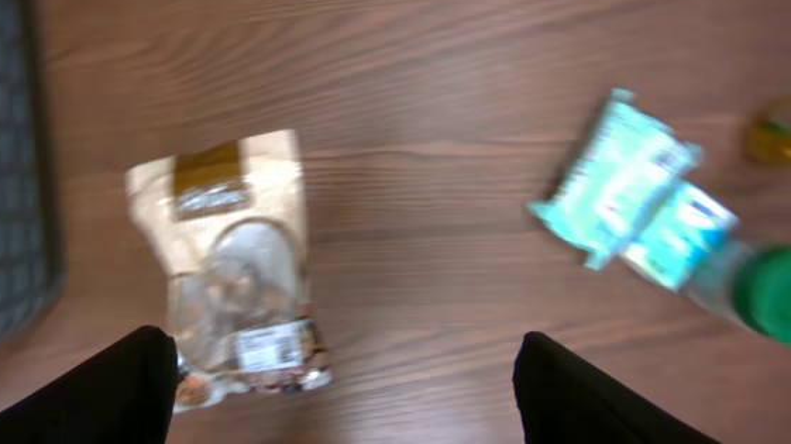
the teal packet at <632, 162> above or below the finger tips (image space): above
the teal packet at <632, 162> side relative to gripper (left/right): right
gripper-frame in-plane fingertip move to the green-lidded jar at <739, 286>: 27 centimeters right, 12 centimeters down
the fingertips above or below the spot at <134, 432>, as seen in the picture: above
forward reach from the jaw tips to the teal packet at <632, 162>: 26 centimeters
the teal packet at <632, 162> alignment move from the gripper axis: 23 centimeters right, 6 centimeters down
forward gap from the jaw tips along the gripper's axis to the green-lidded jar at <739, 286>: 18 centimeters
